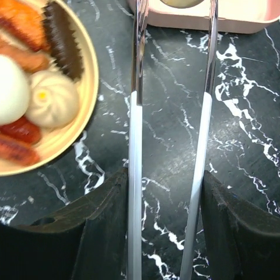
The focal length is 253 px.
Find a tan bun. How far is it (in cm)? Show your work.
Position in the image: (51, 99)
Opposite edges: (50, 127), (57, 71)
Apparent span = √((57 − 50)² + (127 − 71)²) = 56 px
True span ≈ 5.8 cm
Distance = focal length × true span / apparent span = 253 × 5.8 / 56 = 26.2 cm
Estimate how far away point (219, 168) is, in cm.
32.8
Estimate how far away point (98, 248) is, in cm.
8.1
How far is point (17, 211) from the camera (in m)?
0.280
